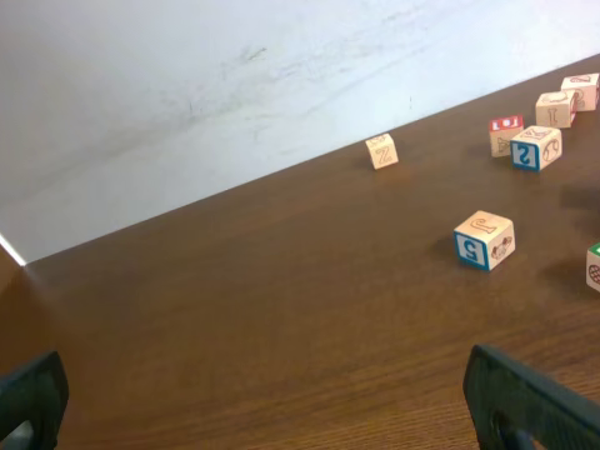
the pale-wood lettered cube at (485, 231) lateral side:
right
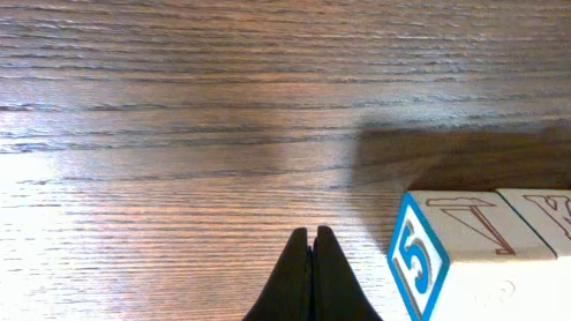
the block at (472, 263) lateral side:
right
